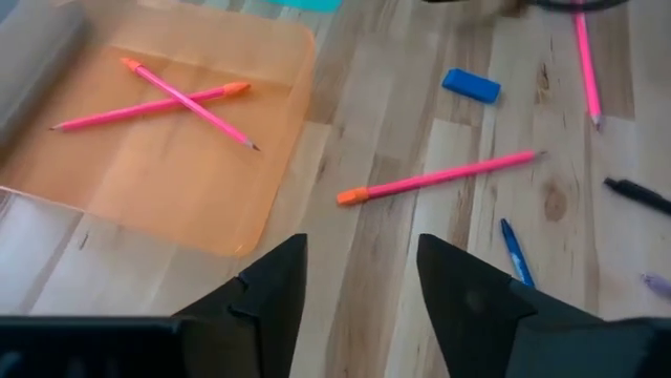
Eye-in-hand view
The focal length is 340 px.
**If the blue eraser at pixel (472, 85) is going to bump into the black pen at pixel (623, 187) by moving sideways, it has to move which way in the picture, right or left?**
right

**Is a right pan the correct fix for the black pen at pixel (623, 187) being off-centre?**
yes

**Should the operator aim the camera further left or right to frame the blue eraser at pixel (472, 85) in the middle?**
right

